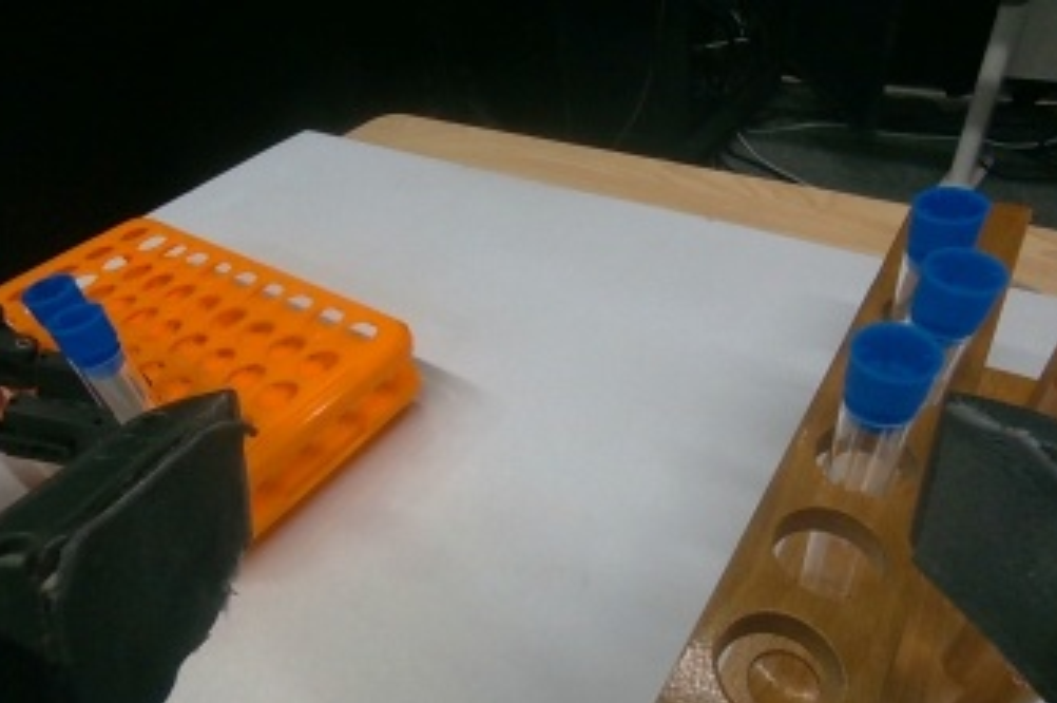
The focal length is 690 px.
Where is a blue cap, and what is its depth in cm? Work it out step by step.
Pixel: (894, 365)
Opposite edges: (894, 324), (894, 425)
Size in pixels = 425 − 324 = 101 px
Real size ≈ 2.0 cm
Distance from the camera = focal length × real size / size in pixels = 690 × 2.0 / 101 = 13.7 cm
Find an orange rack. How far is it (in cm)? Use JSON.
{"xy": [226, 324], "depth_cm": 33.0}
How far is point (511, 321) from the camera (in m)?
0.368
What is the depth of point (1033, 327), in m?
0.307
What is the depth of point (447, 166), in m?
0.528
